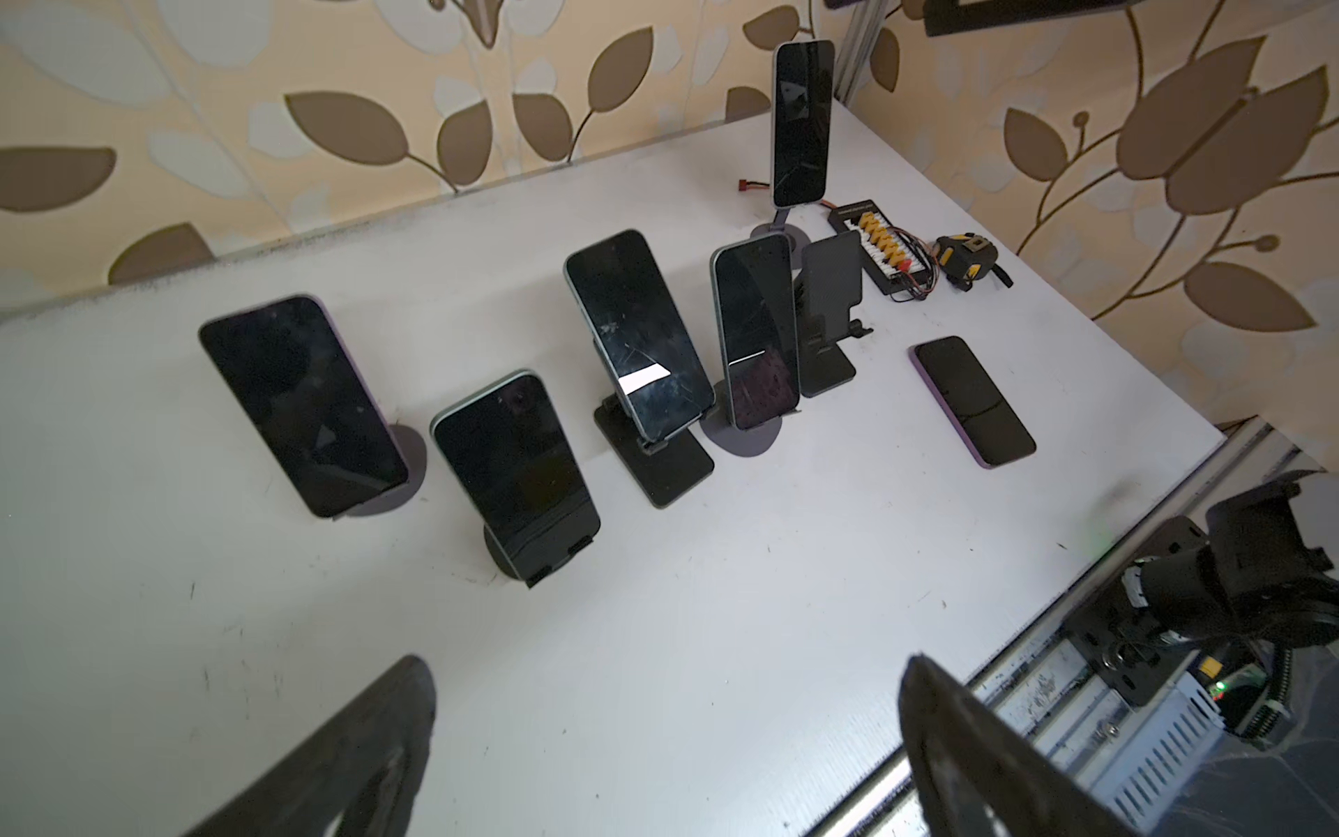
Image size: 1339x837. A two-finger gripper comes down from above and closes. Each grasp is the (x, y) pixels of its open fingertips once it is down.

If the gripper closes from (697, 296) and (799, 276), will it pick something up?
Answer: Yes

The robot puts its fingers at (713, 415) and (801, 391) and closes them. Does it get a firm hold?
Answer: No

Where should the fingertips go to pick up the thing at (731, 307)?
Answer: [[702, 301], [798, 277]]

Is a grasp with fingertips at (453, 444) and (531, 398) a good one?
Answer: No

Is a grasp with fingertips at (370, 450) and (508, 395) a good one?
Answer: No

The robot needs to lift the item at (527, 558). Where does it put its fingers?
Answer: [[435, 475], [563, 400]]

